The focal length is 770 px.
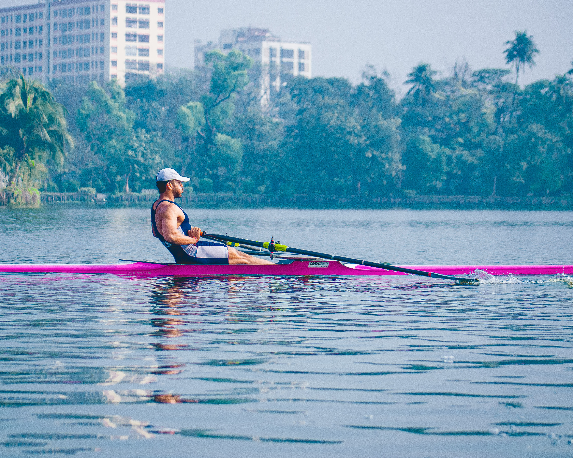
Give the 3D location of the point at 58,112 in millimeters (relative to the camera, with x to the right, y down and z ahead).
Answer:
(-16440, -8431, 55531)

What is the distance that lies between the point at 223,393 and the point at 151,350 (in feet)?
5.97

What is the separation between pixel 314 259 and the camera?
13.7 meters

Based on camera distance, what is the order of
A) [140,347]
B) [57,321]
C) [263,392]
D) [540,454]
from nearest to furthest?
1. [540,454]
2. [263,392]
3. [140,347]
4. [57,321]

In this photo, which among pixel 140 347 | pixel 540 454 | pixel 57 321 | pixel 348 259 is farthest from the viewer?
pixel 348 259

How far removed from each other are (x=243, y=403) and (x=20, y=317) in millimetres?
4917

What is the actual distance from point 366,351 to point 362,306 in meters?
3.30

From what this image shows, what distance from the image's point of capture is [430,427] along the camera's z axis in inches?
199

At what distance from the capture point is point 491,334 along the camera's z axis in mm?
8500

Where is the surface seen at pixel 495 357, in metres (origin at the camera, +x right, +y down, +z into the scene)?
(1.95, 1.20, 7.17)

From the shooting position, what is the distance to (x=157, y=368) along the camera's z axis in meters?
6.57

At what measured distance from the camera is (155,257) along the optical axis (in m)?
20.2

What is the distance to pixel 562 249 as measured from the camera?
24188 millimetres

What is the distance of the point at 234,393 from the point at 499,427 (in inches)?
76.4

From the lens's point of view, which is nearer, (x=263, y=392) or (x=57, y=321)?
(x=263, y=392)

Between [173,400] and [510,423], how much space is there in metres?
2.37

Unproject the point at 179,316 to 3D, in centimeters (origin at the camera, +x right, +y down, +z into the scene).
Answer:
(-134, 109, 961)

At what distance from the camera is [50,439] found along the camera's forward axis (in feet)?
15.7

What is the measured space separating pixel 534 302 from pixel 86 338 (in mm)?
6550

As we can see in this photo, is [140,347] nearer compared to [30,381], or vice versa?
[30,381]

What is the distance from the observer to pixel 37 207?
186ft

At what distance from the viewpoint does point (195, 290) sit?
478 inches
